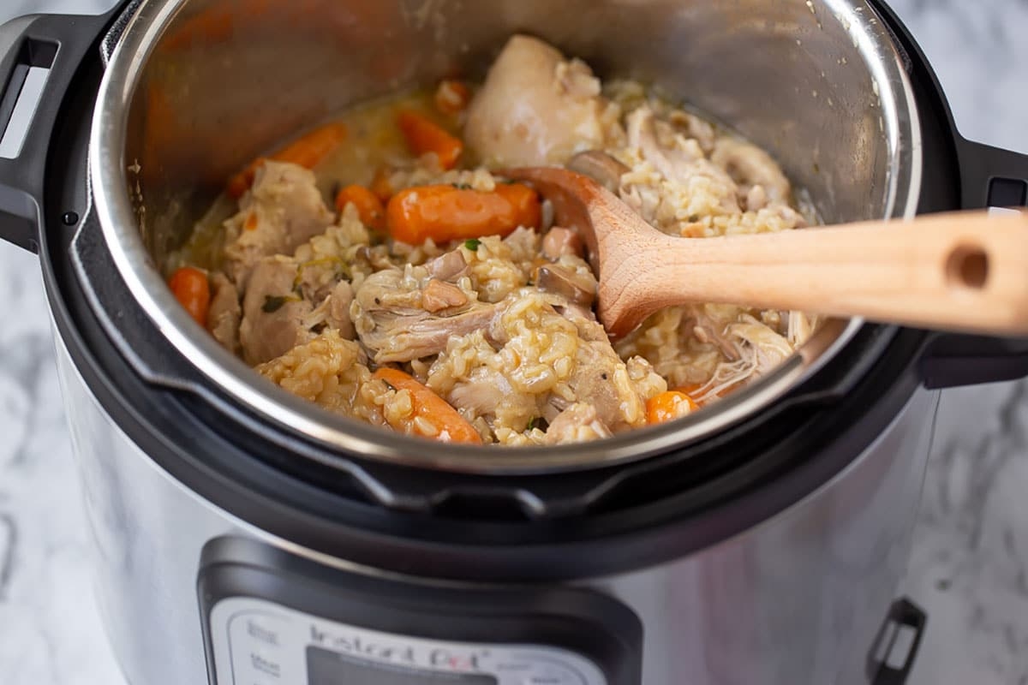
Q: which is nearer, the carrot slice at column 459, row 211 or the instant pot logo text at column 399, row 652
A: instant pot logo text
Q: In this picture, how far from the camera is the chicken piece at column 409, row 318 (cm)? Digits only.
A: 53.1
Q: how far away is the spot at pixel column 175, row 103 from the camera in this shot
(Unit: cm) Digits only.
A: 54.9
Q: Which one's further back, the spot at pixel column 695, row 78 or the spot at pixel column 738, row 274?
A: spot at pixel column 695, row 78
Q: Give the 3D distance separating the sliced mushroom at column 566, row 283 and the carrot slice at column 459, row 211. (Unit: cm) Digits only.
A: 5.2
